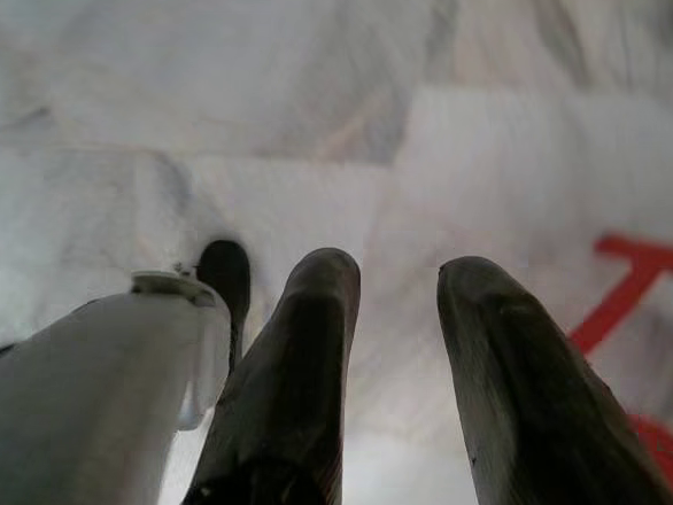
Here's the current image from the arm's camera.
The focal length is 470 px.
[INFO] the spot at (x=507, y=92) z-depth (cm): 67.4
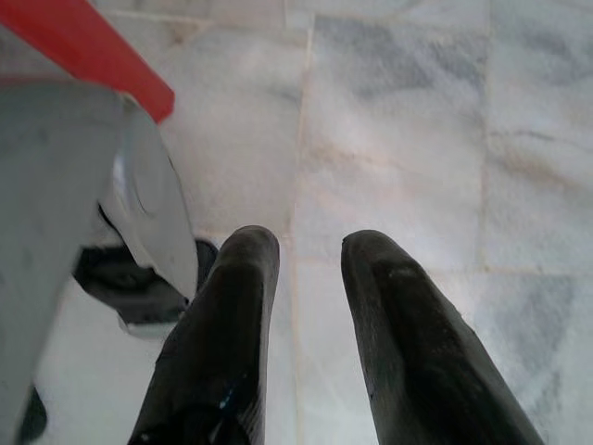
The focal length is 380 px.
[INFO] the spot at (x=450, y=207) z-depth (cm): 55.6
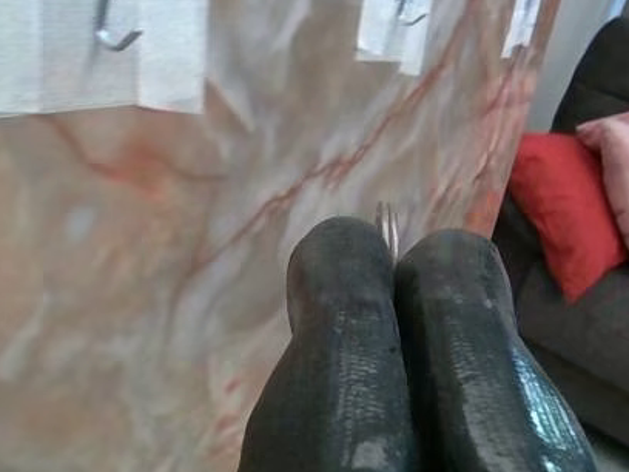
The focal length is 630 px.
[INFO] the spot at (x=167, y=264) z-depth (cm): 25.1
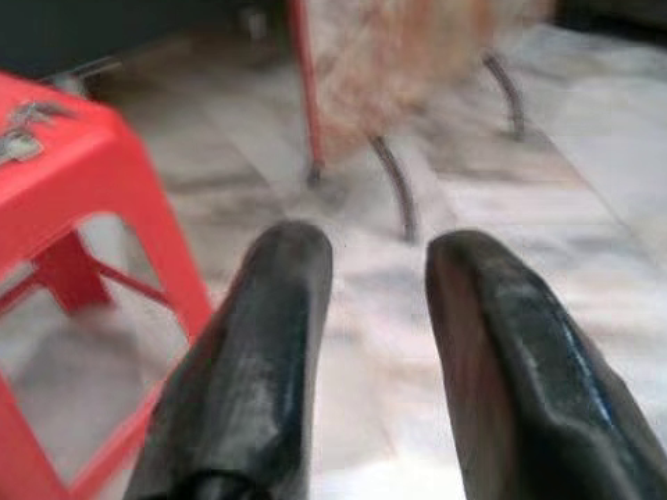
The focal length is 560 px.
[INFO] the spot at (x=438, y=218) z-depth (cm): 109.2
